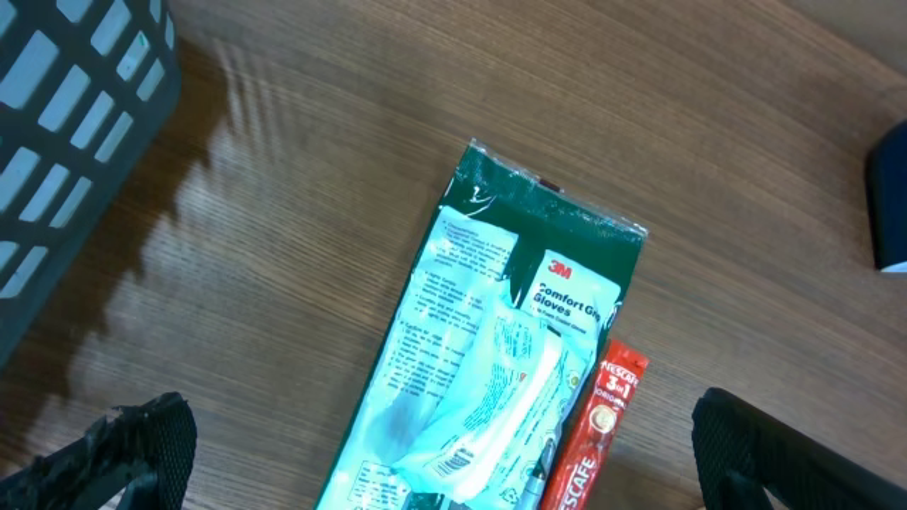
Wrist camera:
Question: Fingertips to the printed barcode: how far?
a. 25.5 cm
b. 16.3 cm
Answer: b.

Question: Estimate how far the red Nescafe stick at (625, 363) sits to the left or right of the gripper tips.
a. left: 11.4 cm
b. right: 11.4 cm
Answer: b.

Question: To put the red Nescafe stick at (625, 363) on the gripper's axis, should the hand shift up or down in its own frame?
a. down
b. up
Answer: a.

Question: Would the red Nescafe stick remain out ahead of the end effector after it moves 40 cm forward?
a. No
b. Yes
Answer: a.

